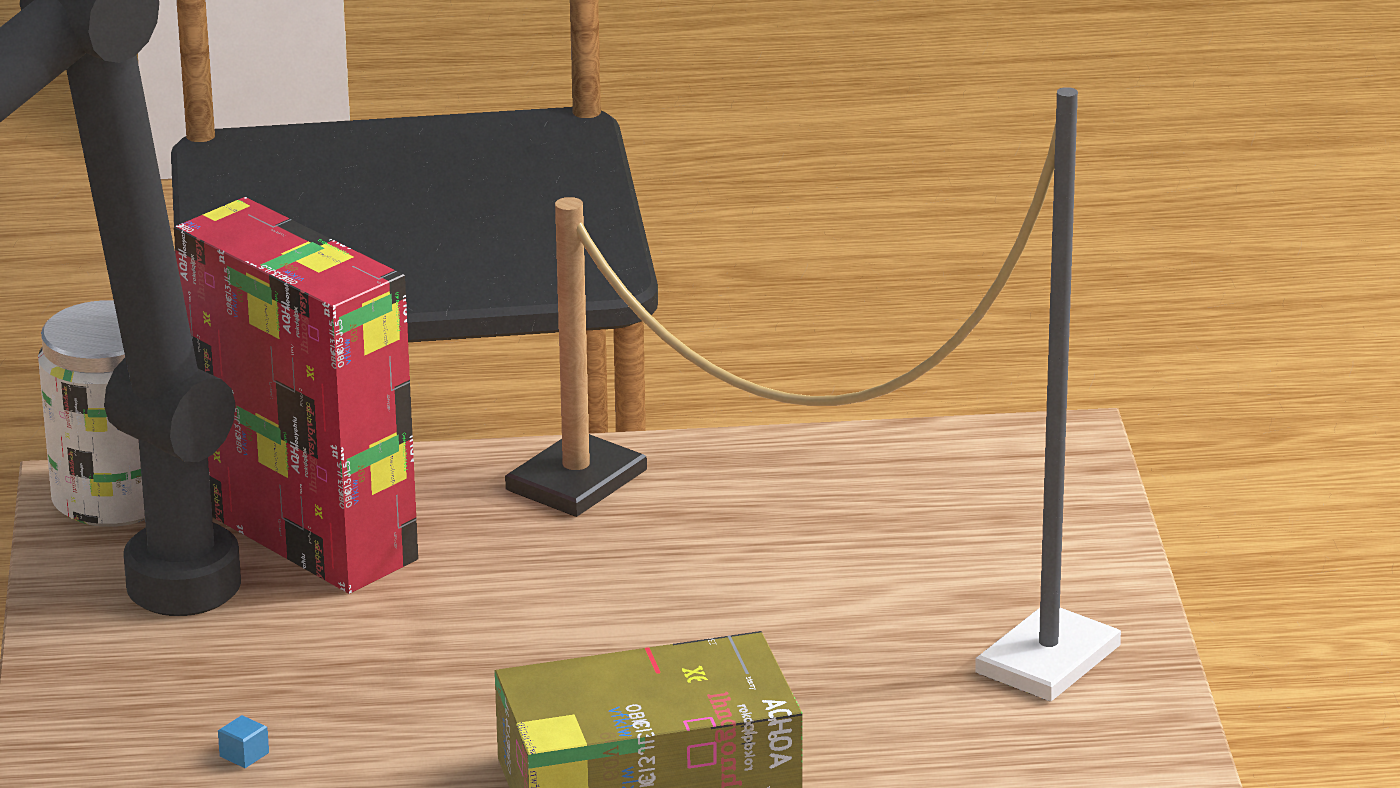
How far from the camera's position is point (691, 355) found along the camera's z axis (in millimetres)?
3026

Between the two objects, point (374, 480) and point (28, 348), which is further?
point (28, 348)

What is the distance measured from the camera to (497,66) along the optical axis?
5.61 metres

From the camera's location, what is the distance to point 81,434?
3.06 meters

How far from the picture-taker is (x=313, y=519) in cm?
302.0

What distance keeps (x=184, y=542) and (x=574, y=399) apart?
0.977 ft

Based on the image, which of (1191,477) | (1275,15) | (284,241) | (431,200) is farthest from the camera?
(1275,15)

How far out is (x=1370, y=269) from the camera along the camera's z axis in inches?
201.35

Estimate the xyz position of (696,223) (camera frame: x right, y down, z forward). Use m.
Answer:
(-0.004, -0.199, 5.230)

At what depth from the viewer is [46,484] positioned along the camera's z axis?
3154mm

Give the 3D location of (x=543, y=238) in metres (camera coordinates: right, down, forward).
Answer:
(-0.146, -0.146, 4.203)

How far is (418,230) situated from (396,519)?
1.22 m

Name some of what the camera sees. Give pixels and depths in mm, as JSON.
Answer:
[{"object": "box", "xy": [305, 391], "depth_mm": 2972}]

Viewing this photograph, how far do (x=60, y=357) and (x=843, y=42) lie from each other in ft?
8.92

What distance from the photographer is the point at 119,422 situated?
2.96 metres

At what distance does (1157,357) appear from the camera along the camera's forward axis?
194.46 inches

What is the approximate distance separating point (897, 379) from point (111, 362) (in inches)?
21.25

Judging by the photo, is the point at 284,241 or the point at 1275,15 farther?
the point at 1275,15
